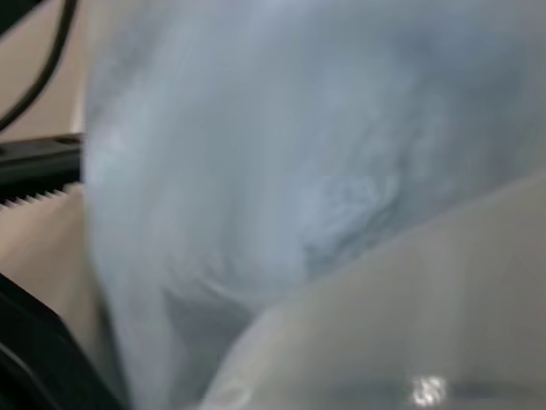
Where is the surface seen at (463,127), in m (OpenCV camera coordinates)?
(0.031, -0.013, 0.074)

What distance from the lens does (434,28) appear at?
0.081 metres

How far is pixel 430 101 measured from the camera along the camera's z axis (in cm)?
7.6

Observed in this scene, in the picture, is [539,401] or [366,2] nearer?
[539,401]

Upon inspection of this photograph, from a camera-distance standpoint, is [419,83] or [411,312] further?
[419,83]

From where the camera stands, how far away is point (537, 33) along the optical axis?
7.9 centimetres

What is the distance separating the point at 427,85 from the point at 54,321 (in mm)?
73

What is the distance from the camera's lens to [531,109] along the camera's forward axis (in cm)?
7.5

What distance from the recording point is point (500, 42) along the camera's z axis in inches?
3.10

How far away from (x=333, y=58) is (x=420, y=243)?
3.8 cm

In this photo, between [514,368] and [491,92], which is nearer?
[514,368]

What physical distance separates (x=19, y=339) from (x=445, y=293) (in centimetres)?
6.2

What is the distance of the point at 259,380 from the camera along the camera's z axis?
0.166 ft

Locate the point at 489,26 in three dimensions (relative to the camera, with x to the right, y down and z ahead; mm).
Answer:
(38, -31, 79)

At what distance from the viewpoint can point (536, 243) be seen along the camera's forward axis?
0.063 m

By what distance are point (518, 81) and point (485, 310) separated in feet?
0.141

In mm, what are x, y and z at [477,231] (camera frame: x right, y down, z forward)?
(29, 4, 64)

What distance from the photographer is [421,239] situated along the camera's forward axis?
64 millimetres

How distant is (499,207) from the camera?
0.067 metres

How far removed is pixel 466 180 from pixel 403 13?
0.034 m

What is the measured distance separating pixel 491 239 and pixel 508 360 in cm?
1.7
